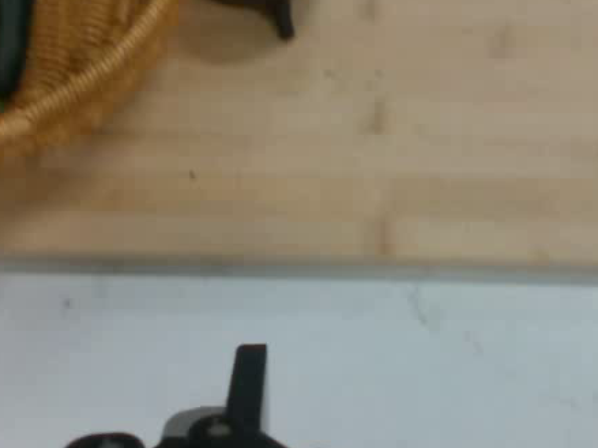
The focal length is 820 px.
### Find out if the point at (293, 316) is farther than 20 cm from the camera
yes

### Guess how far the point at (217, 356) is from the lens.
The point at (217, 356) sits about 16.2 in away.

